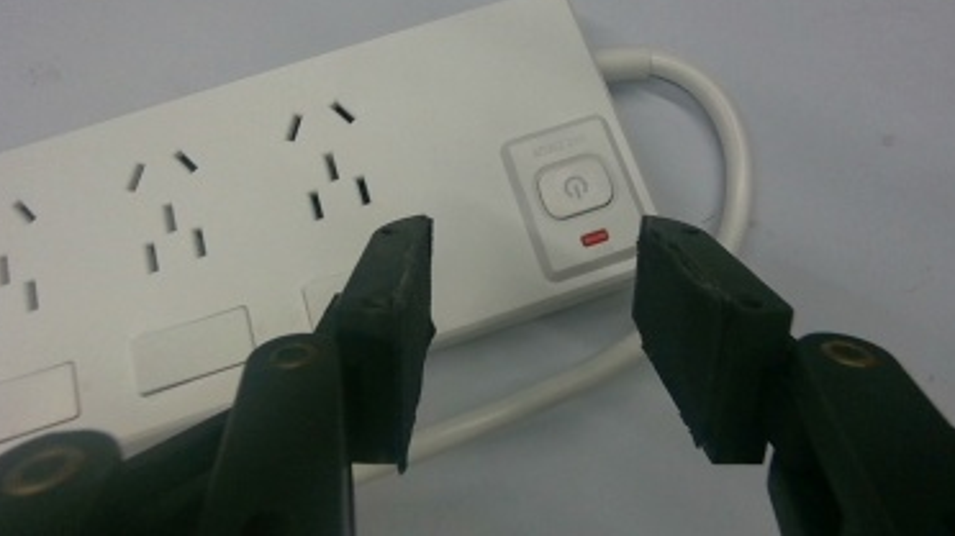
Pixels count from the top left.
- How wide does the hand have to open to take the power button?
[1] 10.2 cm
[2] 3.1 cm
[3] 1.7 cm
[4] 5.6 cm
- 3
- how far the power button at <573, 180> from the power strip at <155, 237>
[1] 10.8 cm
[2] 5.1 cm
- 1
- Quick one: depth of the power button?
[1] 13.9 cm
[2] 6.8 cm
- 1
